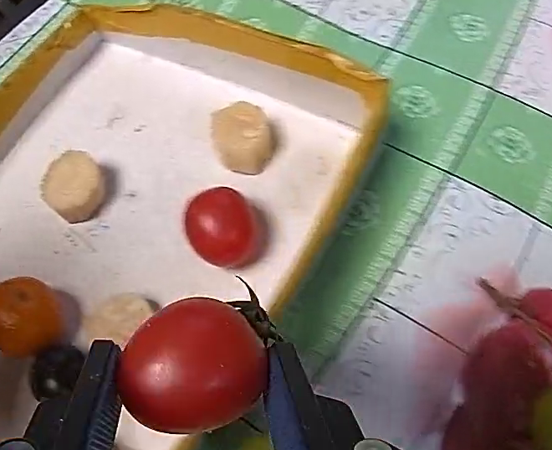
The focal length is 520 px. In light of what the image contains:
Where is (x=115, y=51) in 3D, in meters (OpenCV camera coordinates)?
(-0.093, -0.103, 0.281)

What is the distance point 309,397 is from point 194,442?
6.4 cm

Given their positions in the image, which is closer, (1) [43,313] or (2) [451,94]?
(1) [43,313]

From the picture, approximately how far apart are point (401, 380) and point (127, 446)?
0.109 metres

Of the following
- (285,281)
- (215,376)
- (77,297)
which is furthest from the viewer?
(77,297)

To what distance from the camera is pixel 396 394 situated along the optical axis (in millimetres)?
183

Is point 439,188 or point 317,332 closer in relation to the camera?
point 317,332

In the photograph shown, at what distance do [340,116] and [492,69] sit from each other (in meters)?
0.091

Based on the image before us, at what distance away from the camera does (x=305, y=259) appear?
170 mm

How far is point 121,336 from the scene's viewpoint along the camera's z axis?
19.3cm

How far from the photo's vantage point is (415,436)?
174 mm

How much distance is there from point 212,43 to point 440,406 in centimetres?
18.8

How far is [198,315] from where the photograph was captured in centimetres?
11.1

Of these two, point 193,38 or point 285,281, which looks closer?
point 285,281

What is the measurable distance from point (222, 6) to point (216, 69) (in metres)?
0.055

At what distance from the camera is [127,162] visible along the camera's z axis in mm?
246

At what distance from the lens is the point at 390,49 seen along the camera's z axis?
262mm

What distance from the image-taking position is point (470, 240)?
0.676 ft

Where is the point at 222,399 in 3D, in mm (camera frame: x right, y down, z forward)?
(-10, 37, 105)

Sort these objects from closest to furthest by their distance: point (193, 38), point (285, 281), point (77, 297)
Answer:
1. point (285, 281)
2. point (77, 297)
3. point (193, 38)

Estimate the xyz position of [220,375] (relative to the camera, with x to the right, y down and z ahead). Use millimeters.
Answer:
(-11, 31, 104)

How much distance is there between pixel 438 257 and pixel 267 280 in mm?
71

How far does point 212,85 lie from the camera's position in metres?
0.259
